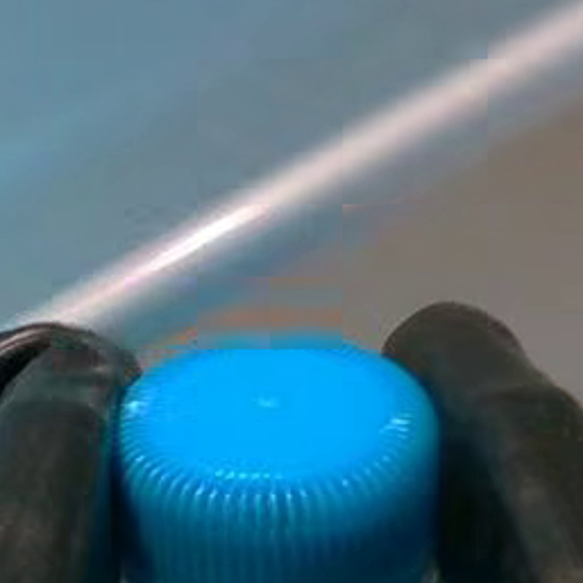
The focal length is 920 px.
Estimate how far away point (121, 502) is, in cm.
7.7
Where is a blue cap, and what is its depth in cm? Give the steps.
Location: (280, 466)
Opposite edges: (121, 502), (434, 490)
Size in the image = sqrt((434 - 121)^2 + (502 - 490)^2) = 313 px
Physical size ≈ 2.6 cm
Distance from the camera = focal length * physical size / size in the image = 920 * 2.6 / 313 = 7.6 cm
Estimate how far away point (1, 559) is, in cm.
6.1
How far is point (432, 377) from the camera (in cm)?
8.5
